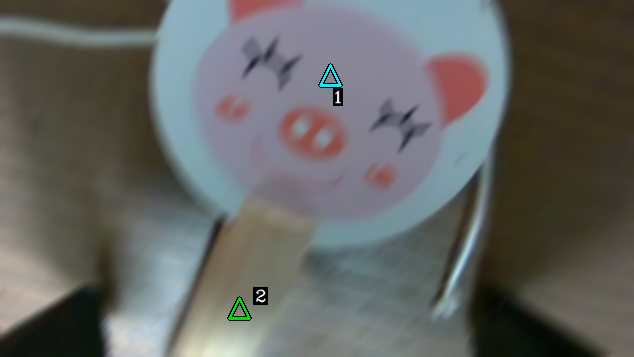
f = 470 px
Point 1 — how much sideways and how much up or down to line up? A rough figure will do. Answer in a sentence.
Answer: Move 1 centimeter to the right and 5 centimeters up to align with point 1.
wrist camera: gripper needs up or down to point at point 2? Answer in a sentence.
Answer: Head up to aim at point 2.
